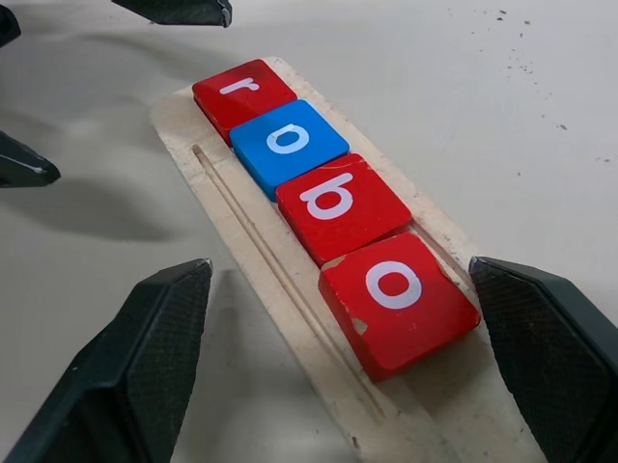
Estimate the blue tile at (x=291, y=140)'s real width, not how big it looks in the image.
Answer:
Around 1.2 inches, I'd say.
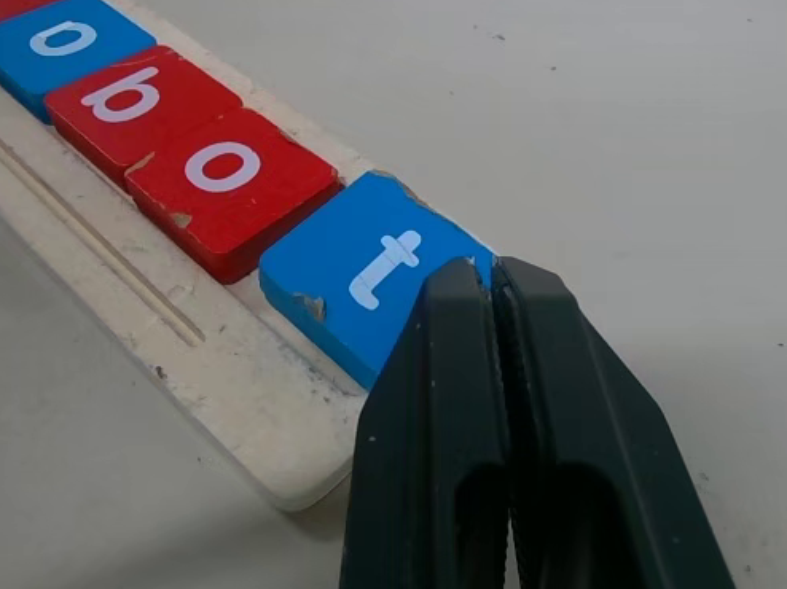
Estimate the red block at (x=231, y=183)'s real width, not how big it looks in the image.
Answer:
Around 1.2 inches, I'd say.
